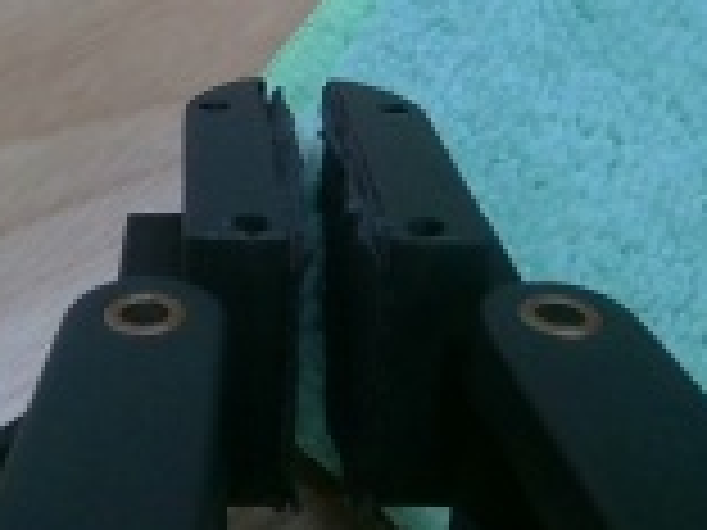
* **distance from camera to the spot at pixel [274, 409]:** 8.1 centimetres
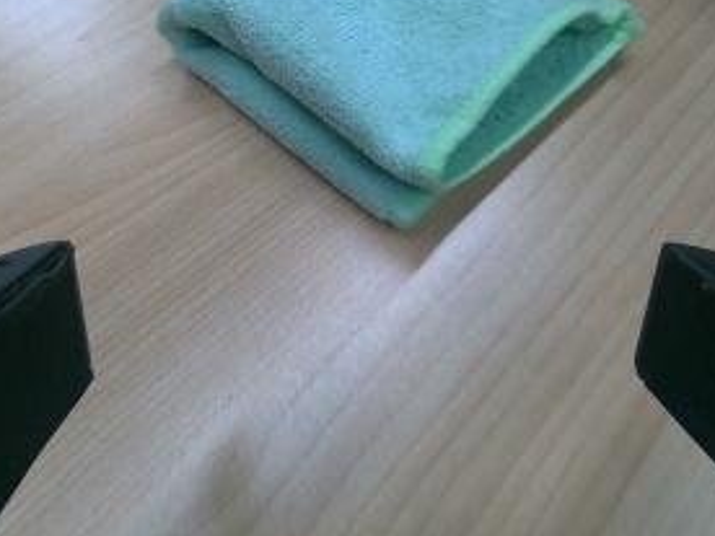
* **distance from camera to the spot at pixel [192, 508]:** 13.6 centimetres
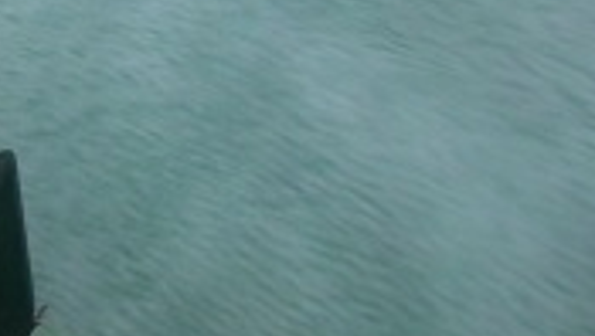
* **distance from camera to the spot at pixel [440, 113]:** 13.1 centimetres
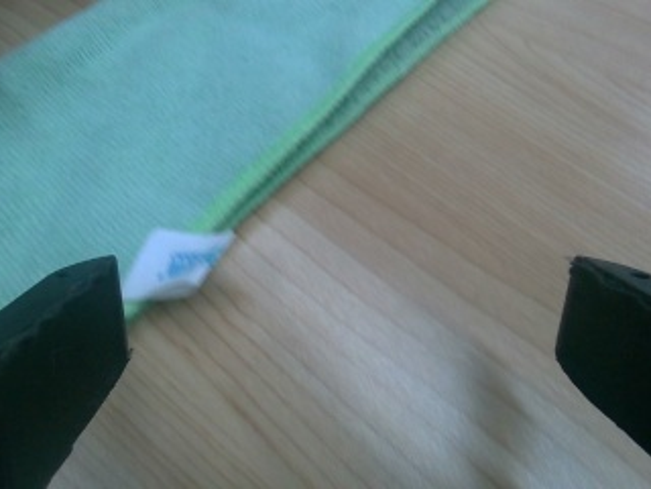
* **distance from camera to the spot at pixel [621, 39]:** 18.4 centimetres
